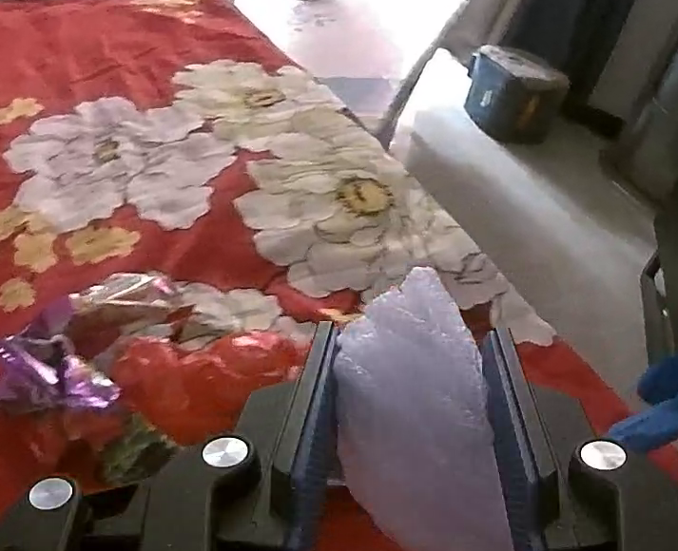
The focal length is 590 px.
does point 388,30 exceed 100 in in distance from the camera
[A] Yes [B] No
[B] No

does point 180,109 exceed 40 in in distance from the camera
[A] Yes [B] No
[B] No

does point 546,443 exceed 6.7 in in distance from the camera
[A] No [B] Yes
[A] No

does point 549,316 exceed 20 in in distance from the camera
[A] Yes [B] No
[A] Yes

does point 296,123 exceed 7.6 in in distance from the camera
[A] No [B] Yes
[B] Yes

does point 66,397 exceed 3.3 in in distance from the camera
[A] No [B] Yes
[B] Yes

